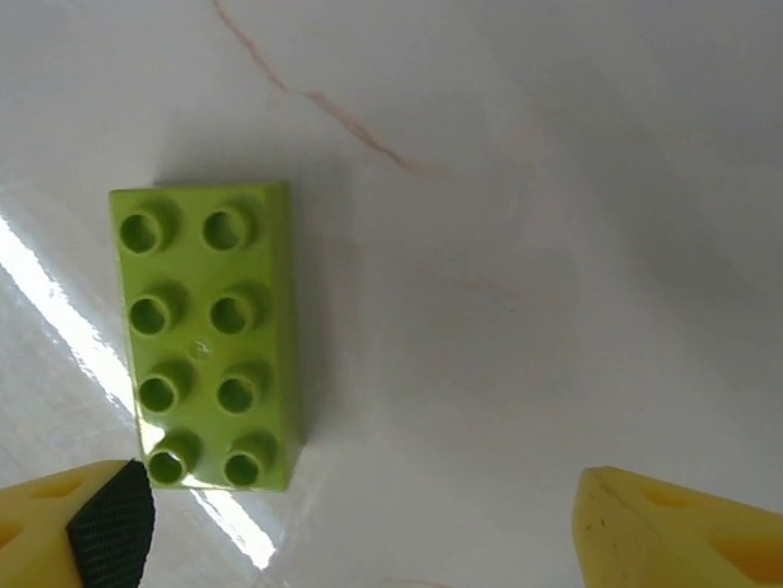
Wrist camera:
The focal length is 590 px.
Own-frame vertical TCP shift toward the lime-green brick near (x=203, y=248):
up
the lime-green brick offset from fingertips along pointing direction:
3 centimetres
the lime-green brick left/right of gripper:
left
